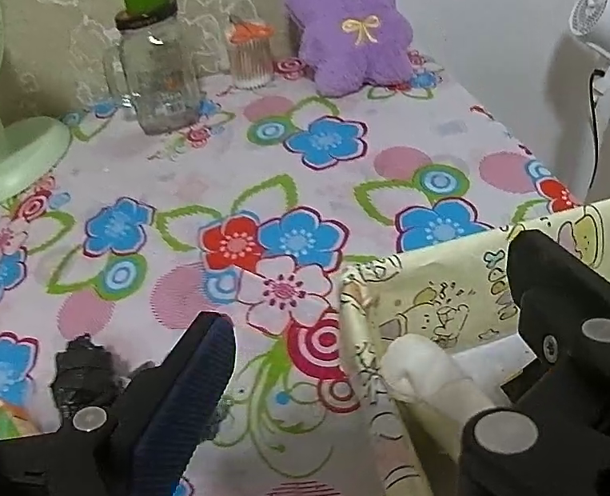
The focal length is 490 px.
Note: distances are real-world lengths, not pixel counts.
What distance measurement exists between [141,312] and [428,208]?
239mm

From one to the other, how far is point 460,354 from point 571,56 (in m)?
0.726

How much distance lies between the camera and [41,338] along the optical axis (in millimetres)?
347

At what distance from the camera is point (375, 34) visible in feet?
1.687

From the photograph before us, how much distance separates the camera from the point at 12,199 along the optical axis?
494 millimetres

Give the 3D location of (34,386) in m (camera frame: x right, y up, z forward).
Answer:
(-0.203, -0.106, 0.315)

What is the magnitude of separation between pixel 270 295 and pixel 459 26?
55.2 cm

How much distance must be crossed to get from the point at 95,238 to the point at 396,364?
320 millimetres

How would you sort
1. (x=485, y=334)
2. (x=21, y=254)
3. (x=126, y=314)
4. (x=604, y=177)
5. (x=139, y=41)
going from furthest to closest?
(x=604, y=177) > (x=139, y=41) > (x=21, y=254) > (x=126, y=314) > (x=485, y=334)

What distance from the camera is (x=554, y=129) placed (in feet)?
2.768

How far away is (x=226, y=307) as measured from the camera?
0.348m

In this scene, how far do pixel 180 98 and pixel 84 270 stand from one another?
223 mm

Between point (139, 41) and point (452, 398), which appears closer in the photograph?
point (452, 398)

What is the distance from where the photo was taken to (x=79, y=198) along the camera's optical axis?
474 millimetres

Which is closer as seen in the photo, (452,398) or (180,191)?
(452,398)

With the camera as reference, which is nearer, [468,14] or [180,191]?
[180,191]

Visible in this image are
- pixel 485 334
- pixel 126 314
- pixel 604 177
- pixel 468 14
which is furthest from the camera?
pixel 604 177

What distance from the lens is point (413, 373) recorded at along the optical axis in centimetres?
20.4

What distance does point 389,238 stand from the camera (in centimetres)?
37.2

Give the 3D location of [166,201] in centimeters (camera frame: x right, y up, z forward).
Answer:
(-13.0, 4.0, 44.7)

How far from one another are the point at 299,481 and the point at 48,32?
2.006 ft

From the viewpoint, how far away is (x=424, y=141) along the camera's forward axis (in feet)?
1.504

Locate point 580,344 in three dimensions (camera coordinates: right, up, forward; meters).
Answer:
(0.040, -0.016, 0.064)
